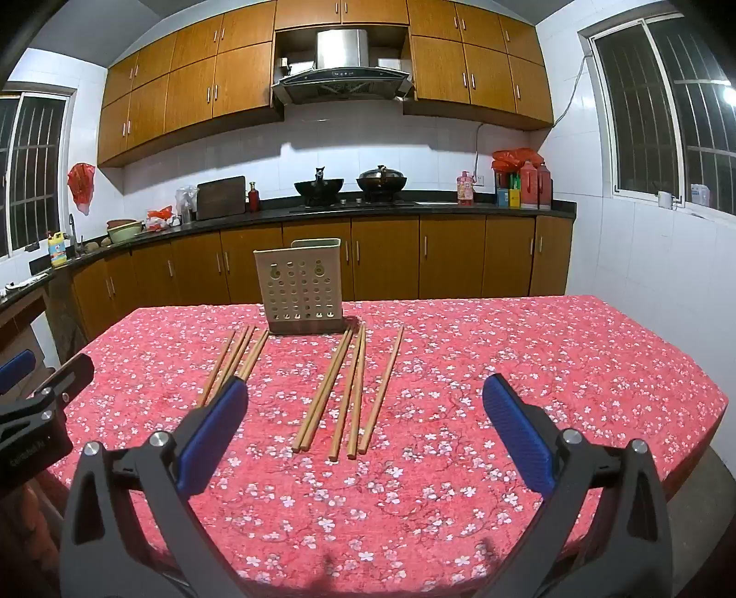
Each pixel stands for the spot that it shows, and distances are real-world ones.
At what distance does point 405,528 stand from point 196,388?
0.303 metres

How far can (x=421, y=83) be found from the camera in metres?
1.399

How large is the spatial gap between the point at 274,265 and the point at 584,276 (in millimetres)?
1986

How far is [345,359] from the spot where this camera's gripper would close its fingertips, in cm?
26.3

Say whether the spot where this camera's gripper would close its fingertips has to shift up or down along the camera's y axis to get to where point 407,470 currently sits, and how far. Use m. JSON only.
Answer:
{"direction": "down", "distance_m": 0.112}

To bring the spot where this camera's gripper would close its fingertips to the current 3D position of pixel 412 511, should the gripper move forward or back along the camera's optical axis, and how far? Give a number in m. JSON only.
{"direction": "forward", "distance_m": 0.044}

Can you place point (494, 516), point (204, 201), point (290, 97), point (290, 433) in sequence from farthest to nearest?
point (204, 201)
point (290, 97)
point (290, 433)
point (494, 516)

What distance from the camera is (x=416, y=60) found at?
1328 mm

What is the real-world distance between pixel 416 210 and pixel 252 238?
934 millimetres

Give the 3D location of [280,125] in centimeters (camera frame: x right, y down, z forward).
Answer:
(-64.7, -130.4, 174.9)

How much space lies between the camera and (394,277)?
1.626 metres

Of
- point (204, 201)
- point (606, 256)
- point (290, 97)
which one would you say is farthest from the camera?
point (204, 201)

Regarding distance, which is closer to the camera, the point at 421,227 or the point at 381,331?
the point at 381,331

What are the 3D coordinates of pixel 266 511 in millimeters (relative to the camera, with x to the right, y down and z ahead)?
(-81, 169, 168)

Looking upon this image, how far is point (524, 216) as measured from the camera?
154.6 centimetres

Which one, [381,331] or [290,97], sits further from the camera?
[290,97]

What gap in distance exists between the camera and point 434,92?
142.3 cm

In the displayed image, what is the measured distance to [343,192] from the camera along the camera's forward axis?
196.0cm

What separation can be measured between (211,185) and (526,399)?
228.3 centimetres

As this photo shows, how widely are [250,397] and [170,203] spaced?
2.344 meters

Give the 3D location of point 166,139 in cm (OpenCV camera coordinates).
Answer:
(-148.6, -119.2, 144.0)

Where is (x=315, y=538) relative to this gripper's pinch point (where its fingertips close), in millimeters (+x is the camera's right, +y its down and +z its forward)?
(-39, 139, 21)

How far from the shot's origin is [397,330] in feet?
1.526

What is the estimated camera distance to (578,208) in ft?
4.905

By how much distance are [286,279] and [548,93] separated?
7.847ft

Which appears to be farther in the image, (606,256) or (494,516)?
(606,256)

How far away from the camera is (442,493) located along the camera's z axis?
0.186 metres
